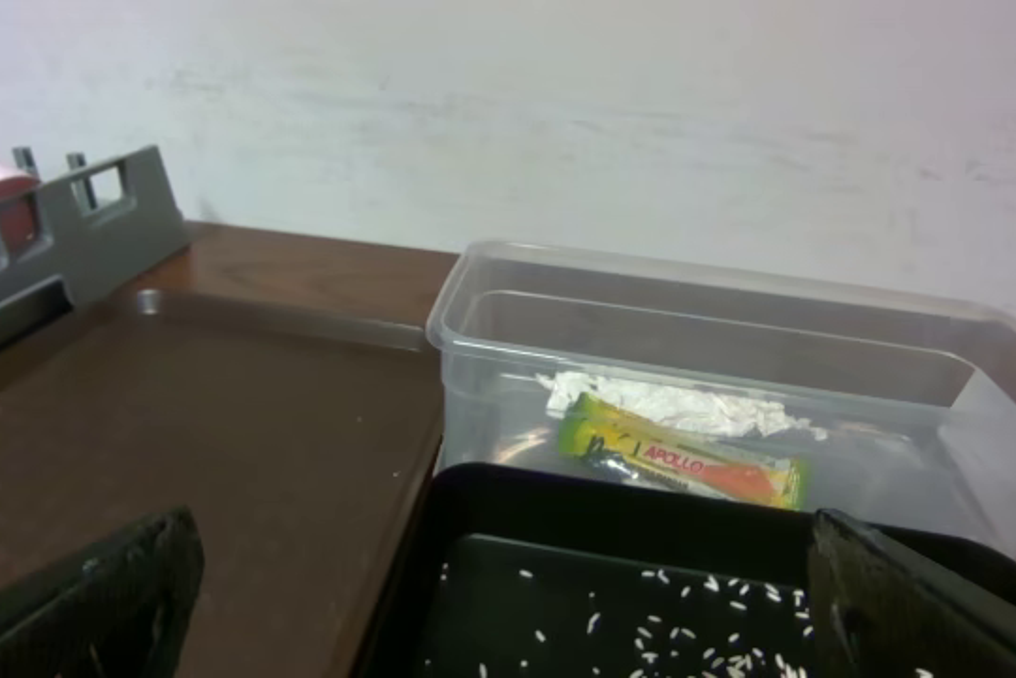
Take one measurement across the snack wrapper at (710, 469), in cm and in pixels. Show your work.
True size ≈ 13.1 cm
Edges: (564, 424), (803, 498)
Apparent size = sqrt((803 - 564)^2 + (498 - 424)^2) = 250 px
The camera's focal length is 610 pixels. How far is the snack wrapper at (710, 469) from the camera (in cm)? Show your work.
Distance from the camera = focal length * true size / apparent size = 610 * 13.1 / 250 = 32.0 cm
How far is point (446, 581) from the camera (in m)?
0.287
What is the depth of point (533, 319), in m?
0.403
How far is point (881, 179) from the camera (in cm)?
51.6
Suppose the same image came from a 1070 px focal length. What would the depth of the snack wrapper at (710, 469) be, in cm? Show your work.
Distance from the camera = focal length * true size / apparent size = 1070 * 13.1 / 250 = 56.1 cm
